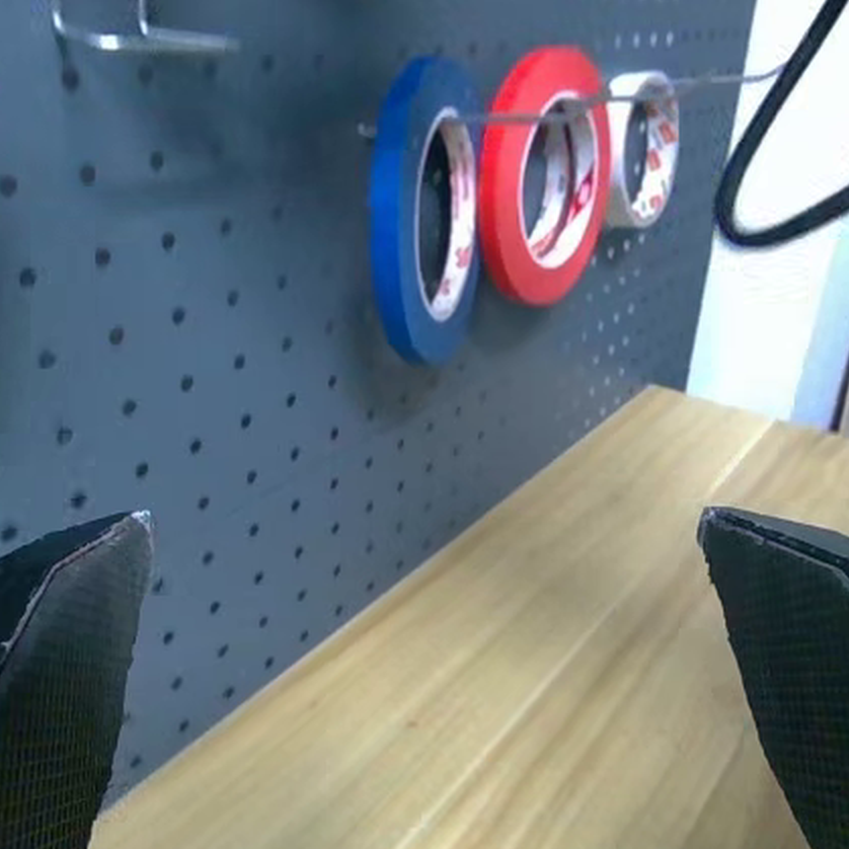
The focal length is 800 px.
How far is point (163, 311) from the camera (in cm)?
26.4
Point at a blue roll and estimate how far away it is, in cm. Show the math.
Position in the image: (432, 90)
Opposite edges: (422, 363), (426, 57)
Apparent span = sqrt((426 - 422)^2 + (363 - 57)^2) = 306 px
Actual span ≈ 11.8 cm
Distance = focal length * actual span / apparent span = 800 * 11.8 / 306 = 30.8 cm
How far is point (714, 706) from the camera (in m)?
0.34
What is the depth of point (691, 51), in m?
0.52
